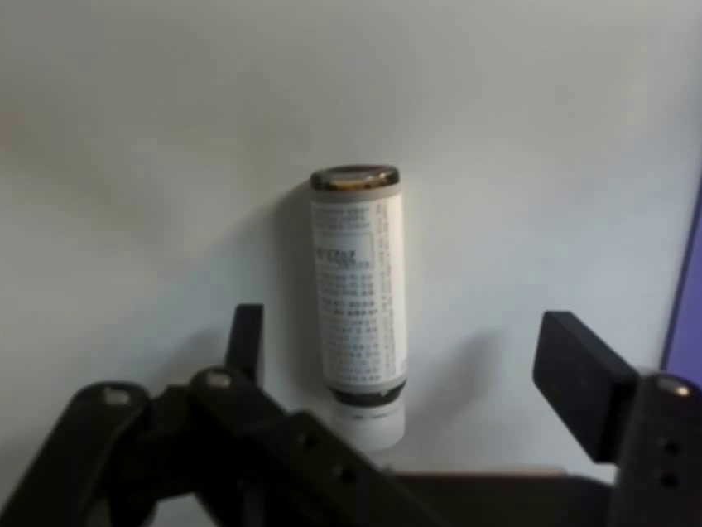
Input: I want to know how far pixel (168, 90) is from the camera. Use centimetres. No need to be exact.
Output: It's 16 centimetres away.
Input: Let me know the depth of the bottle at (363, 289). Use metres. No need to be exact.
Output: Looks like 0.15 metres.
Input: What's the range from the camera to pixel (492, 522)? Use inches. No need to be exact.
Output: 3 inches from the camera.
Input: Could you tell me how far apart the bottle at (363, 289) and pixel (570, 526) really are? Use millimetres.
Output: It's about 76 millimetres.
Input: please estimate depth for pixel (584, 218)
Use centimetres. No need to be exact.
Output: About 18 centimetres from the camera.
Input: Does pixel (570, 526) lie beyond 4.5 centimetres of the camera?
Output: yes
